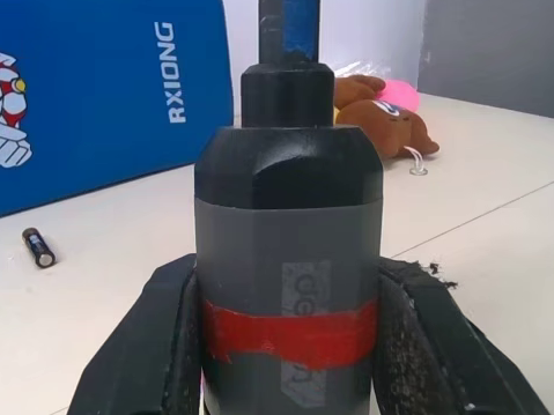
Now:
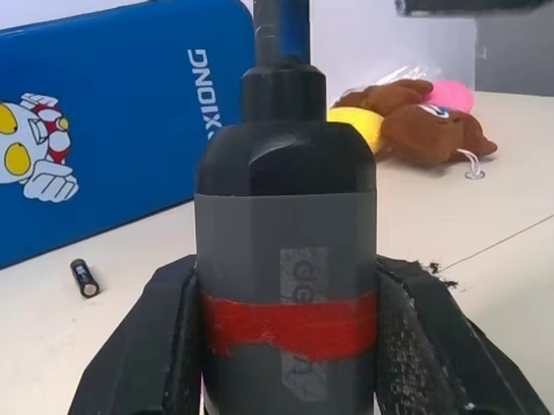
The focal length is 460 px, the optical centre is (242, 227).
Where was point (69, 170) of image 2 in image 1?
[23, 135]
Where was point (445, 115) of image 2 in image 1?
[396, 113]
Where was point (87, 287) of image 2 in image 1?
[42, 257]
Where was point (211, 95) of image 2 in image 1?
[174, 70]
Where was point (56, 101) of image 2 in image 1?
[13, 60]
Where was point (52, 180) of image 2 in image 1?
[4, 144]
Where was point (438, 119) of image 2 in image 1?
[390, 116]
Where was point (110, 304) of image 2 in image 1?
[68, 276]
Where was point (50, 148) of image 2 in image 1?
[4, 110]
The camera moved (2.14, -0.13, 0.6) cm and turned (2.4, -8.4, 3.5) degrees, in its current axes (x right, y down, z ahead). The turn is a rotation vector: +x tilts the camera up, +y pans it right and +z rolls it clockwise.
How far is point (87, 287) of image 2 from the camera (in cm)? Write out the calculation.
In image 1: (42, 257)
Lens distortion: small
With the camera's turn undone = (42, 257) rotated by (-2.4, 8.4, -3.5) degrees = (120, 284)
Shift in x = 120 - 87 = 33 px
Pixels from centre = 120 - 242 = -122 px
Depth = (focal length * move right - pixels from centre * move ahead) / shift = (460 * 2.14 - (-122) * 0.6) / 33 = (984.4 - (-73.2)) / 33 = 1057.6 / 33 = 32.0 cm
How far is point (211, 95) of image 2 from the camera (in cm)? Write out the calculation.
In image 1: (174, 70)
Lens distortion: small
With the camera's turn undone = (174, 70) rotated by (-2.4, 8.4, -3.5) degrees = (234, 95)
Shift in x = 234 - 211 = 23 px
Pixels from centre = 234 - 242 = -8 px
Depth = (focal length * move right - pixels from centre * move ahead) / shift = (460 * 2.14 - (-8) * 0.6) / 23 = (984.4 - (-4.8)) / 23 = 989.2 / 23 = 43.0 cm
